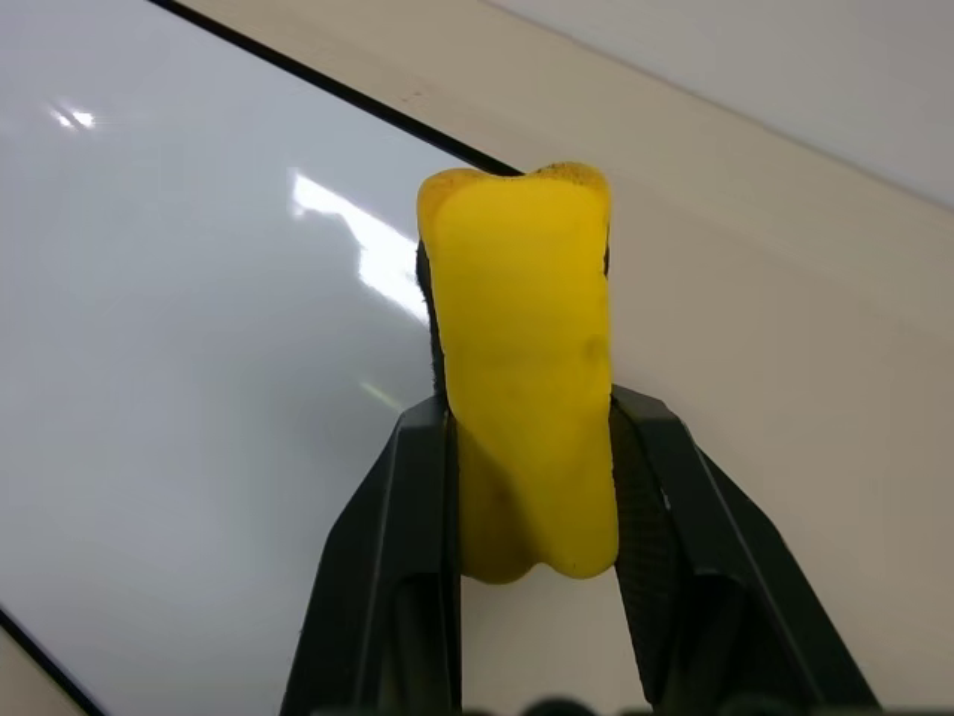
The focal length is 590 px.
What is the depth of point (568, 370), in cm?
8.1
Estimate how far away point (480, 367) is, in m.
0.081
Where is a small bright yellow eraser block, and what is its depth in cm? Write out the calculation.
Position in the image: (515, 246)
Opposite edges: (512, 177), (533, 563)
Apparent span = √((533 - 512)² + (563 - 177)²) = 387 px
Actual span ≈ 5.4 cm
Distance from the camera = focal length · actual span / apparent span = 590 · 5.4 / 387 = 8.2 cm
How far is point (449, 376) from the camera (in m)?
0.084
